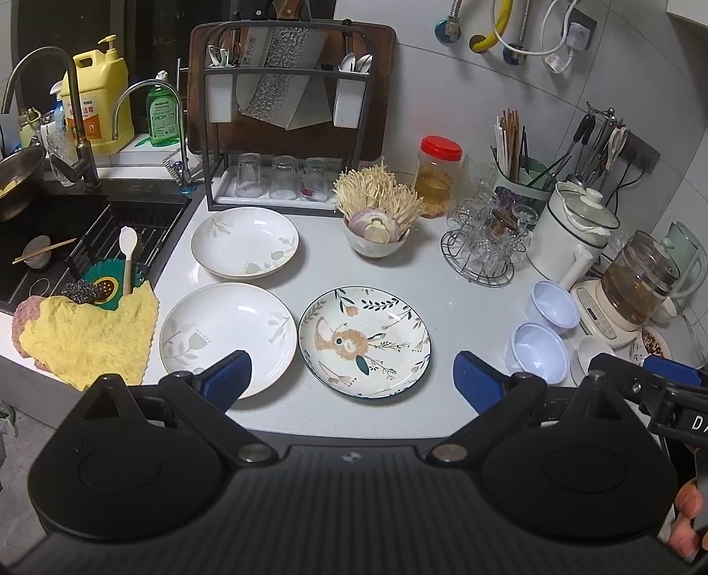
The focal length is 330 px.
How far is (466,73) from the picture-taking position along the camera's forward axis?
0.588 meters

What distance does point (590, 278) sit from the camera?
0.656m

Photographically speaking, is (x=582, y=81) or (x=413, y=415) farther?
(x=582, y=81)

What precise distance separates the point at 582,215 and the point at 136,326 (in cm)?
81.5

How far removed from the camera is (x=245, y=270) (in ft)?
1.719

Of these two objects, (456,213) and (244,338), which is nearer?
(244,338)

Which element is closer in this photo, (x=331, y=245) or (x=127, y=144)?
(x=331, y=245)

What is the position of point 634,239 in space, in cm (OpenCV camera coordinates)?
(57.9, -7.8, 49.5)

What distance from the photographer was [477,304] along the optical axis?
56.5cm

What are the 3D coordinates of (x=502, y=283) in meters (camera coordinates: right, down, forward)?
(0.300, 0.012, 0.617)

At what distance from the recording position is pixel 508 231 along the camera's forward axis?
55.4cm

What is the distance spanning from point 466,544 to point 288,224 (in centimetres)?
57.6

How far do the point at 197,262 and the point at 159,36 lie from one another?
67.5 centimetres

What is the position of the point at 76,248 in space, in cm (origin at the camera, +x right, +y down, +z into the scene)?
(-57.8, -6.0, 51.0)

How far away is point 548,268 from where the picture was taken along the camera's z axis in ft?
2.109

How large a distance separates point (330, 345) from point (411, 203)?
295 millimetres

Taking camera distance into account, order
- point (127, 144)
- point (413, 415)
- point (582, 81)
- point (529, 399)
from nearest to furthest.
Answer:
point (529, 399)
point (413, 415)
point (582, 81)
point (127, 144)

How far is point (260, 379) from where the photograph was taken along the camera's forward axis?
15.37 inches

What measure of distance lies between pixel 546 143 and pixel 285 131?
635mm

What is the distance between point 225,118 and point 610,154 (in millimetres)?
831

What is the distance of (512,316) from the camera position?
559 millimetres

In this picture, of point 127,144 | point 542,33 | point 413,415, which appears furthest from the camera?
point 127,144

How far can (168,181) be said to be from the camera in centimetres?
68.7
